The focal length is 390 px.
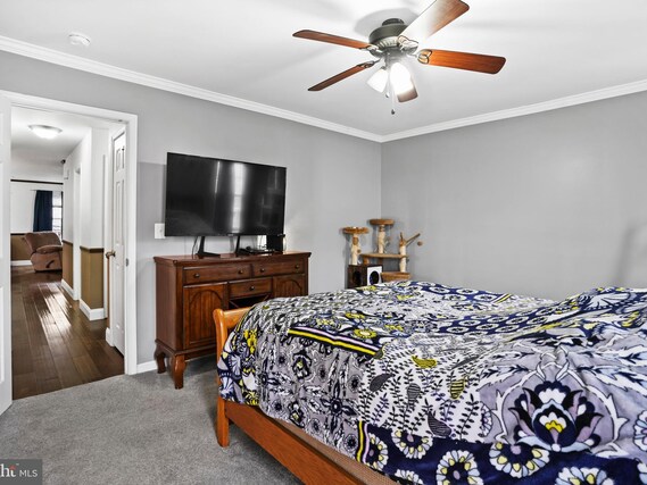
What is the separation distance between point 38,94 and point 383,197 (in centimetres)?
377

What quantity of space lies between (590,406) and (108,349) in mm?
4093

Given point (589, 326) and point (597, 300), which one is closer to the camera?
point (589, 326)

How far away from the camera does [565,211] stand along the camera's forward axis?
12.0 ft

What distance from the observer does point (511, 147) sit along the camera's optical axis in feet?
13.1

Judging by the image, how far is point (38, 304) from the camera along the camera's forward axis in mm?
5776

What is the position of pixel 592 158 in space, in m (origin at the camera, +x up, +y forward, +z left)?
(0.76, 3.49, -2.44)

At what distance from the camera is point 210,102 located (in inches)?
142

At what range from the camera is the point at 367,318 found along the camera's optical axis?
69.5 inches

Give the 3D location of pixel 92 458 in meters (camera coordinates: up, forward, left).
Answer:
(-1.14, 2.07, 1.22)

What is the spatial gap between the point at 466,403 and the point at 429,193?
387 centimetres

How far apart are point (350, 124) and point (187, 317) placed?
2.90m

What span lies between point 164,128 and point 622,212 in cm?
401

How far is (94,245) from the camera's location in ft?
16.5

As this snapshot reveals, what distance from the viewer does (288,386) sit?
1.62m

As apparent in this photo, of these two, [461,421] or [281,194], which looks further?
[281,194]

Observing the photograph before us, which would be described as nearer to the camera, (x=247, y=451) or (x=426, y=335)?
(x=426, y=335)

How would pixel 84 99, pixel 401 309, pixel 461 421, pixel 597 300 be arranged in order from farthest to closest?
pixel 84 99, pixel 401 309, pixel 597 300, pixel 461 421

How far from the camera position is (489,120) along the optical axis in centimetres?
413

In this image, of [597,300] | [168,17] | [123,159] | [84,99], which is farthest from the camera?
[123,159]

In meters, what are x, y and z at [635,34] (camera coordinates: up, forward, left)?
(1.33, 2.46, -2.00)

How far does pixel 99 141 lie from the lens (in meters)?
4.75

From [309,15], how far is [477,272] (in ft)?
10.3
